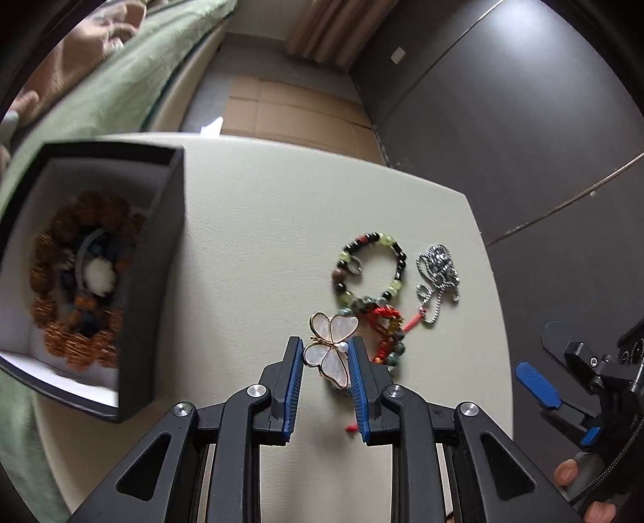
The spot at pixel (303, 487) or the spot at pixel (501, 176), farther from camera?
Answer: the spot at pixel (501, 176)
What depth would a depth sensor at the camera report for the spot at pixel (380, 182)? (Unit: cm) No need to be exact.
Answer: 22 cm
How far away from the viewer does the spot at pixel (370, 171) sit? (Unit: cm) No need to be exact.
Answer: 22 cm
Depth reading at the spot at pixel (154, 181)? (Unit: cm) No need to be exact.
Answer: 10 cm
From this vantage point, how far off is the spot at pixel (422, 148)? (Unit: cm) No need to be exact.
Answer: 77 cm
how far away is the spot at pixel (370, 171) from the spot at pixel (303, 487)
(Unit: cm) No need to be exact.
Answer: 26 cm
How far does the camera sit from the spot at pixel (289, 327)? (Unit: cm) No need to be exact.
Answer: 15 cm
